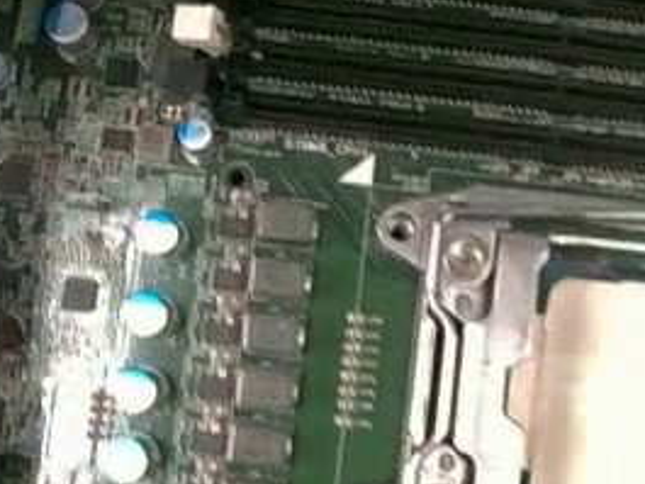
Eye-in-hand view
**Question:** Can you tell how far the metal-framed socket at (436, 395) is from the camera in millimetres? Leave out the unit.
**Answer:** 180

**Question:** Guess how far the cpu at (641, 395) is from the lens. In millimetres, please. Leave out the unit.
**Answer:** 175

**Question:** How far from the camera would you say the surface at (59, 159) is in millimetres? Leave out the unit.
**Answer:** 192

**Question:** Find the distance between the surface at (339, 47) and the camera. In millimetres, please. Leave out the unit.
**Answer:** 191

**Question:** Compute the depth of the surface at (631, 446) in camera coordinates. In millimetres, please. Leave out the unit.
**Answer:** 174

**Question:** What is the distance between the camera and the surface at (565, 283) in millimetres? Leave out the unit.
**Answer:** 180

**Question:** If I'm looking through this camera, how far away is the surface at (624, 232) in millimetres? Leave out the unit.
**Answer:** 184

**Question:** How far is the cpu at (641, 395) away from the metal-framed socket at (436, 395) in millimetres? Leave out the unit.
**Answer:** 38

